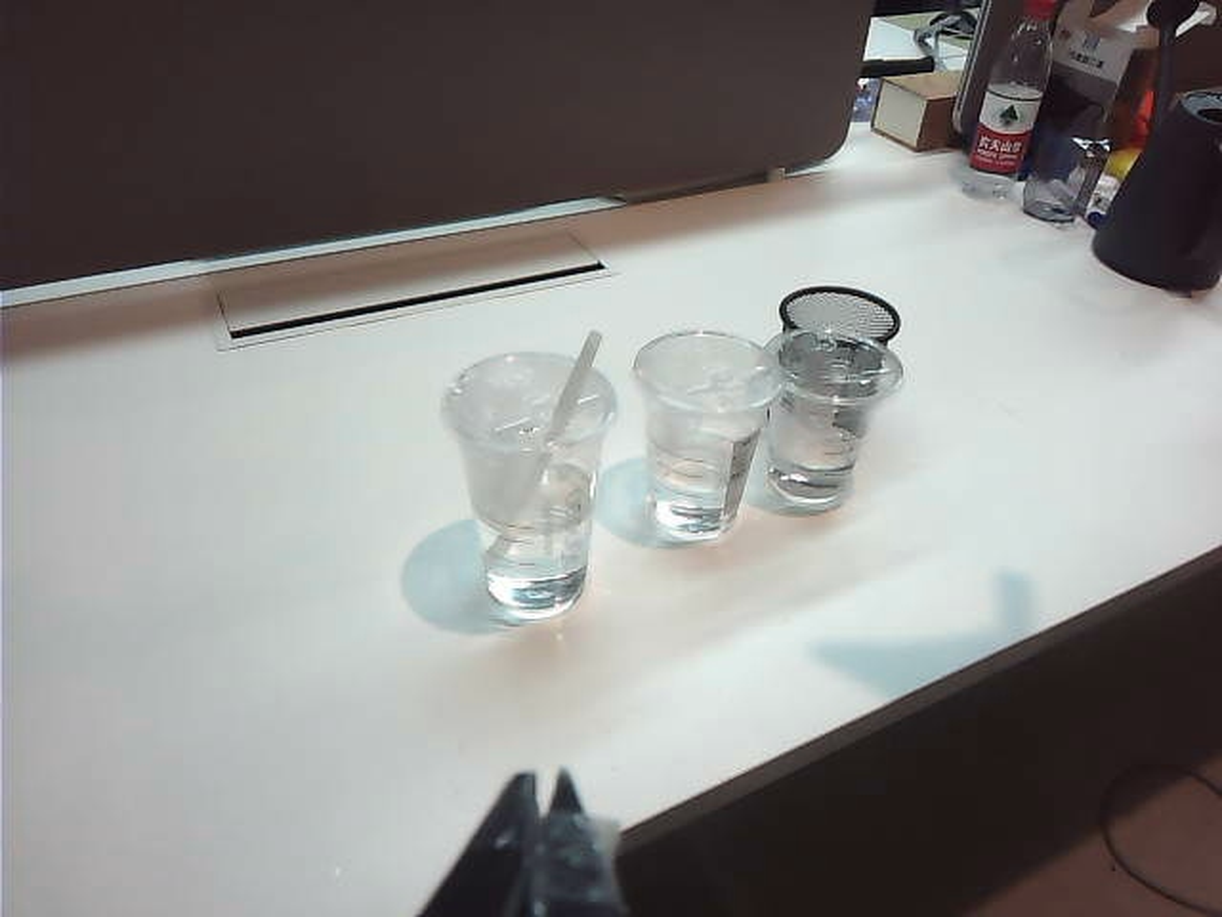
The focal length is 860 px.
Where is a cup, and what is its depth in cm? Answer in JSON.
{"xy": [527, 482], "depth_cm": 46.8}
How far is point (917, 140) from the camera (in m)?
1.250
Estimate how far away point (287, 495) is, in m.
0.627
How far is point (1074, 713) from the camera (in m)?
1.314
